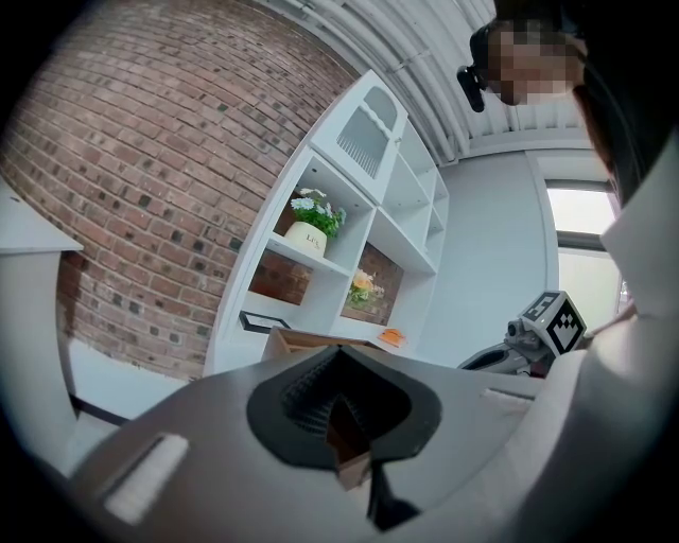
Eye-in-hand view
Query: Let me know the depth of the spot at (395, 234). No need to be exact.
Result: 67 cm
Query: Please tell me the depth of the spot at (265, 128) as seen from the camera. No need to be exact.
Result: 53 cm
Query: What's the distance to the spot at (274, 136) from the camera position? No need to be exact.
Result: 56 cm
Query: How far off is the spot at (406, 283) from whoever took this picture? No need to be exact.
Result: 107 cm
Query: Looking at this photo, what's the depth of the spot at (338, 175)? No need to be exact.
Result: 42 cm
Query: For the spot at (278, 334) and the spot at (471, 182), whose distance to the camera is larger?
Result: the spot at (471, 182)
Query: Can you measure the spot at (338, 175) to the spot at (406, 283)? No need to be exact.
Result: 89 cm
